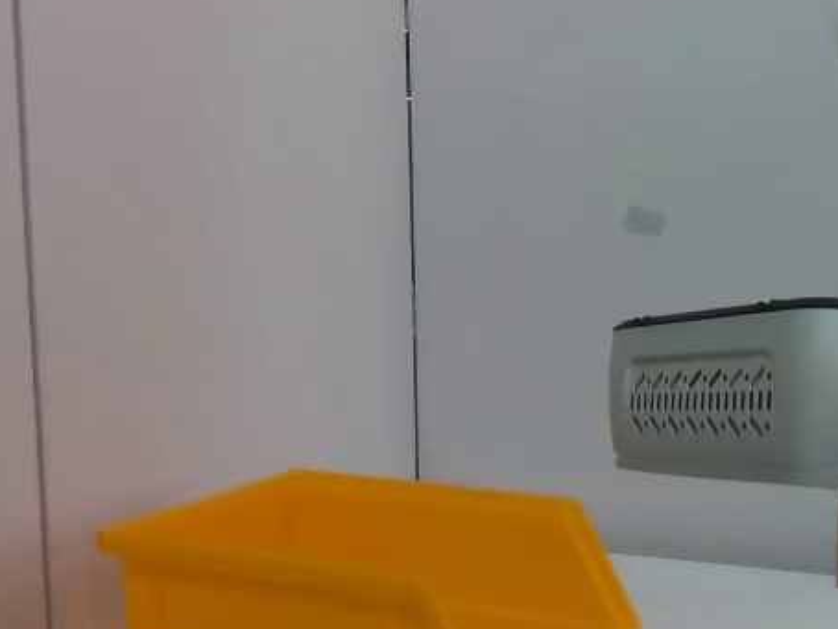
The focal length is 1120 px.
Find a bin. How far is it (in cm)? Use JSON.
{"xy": [408, 624], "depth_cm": 45.4}
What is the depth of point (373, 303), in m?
0.890
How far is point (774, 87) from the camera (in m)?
0.851
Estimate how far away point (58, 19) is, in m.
0.580
